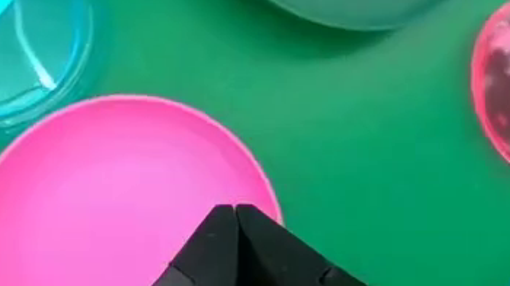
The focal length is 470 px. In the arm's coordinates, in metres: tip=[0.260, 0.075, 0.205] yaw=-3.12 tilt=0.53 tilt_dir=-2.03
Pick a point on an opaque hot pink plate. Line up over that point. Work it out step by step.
Opaque hot pink plate: pixel (104, 209)
Where the gripper would land: (122, 212)
Error right in the image ≈ -0.012 m
Error up in the image ≈ 0.002 m
Image right, in the arm's axes = (cos(yaw), sin(yaw)) = (cos(-3.12), sin(-3.12)) = (-1.000, -0.022)
Image up, in the arm's axes = (-sin(yaw), cos(yaw)) = (0.022, -1.000)
Move = error right * image right + error up * image up = -0.012 * (-1.000, -0.022) + 0.002 * (0.022, -1.000) = (0.012, -0.002) m
Goal = tip + move = (0.260, 0.075) + (0.012, -0.002) = (0.272, 0.073) m
Distance to move = sqrt(0.012^2 + (-0.002)^2) = 0.012 m
Lined up before moving (within 0.02 m)? 0.012 < 0.02, so yes
